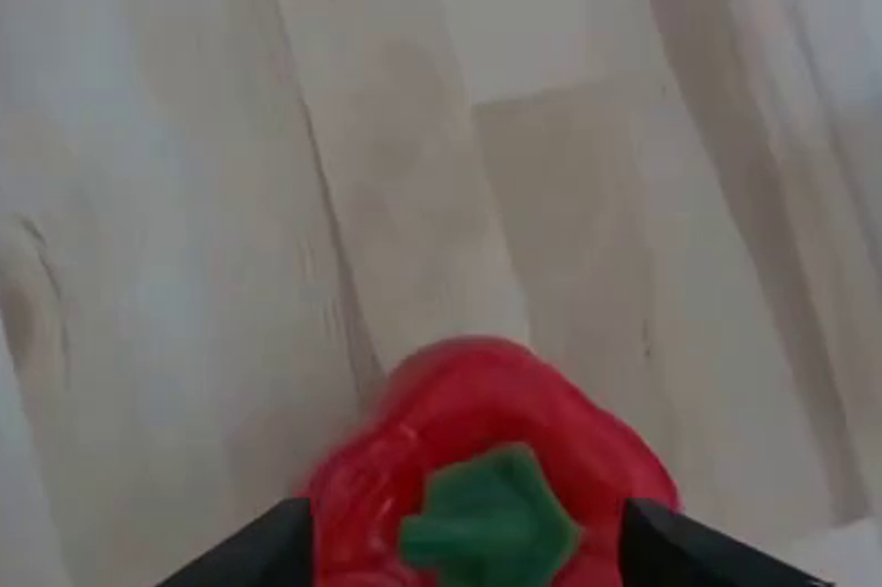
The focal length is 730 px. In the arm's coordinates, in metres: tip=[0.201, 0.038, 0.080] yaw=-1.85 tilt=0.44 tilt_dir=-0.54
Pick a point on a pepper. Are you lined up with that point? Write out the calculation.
Pepper: at (476, 487)
Going straight down, the gripper lands at: (455, 517)
Error right in the picture ≈ 0.004 m
Error up in the picture ≈ 0.004 m
Picture right, in the arm's axes = (cos(yaw), sin(yaw)) = (cos(-1.85), sin(-1.85)) = (-0.276, -0.961)
Picture up, in the arm's axes = (-sin(yaw), cos(yaw)) = (0.961, -0.276)
Move = error right × picture right + error up × picture up = 0.004 × (-0.276, -0.961) + 0.004 × (0.961, -0.276) = (0.003, -0.005) m
Goal = tip + move = (0.201, 0.038) + (0.003, -0.005) = (0.204, 0.033) m
Length of the move = √(0.003² + (-0.005)²) = 0.006 m
Lined up (within 0.02 m)? 0.006 < 0.02, so yes
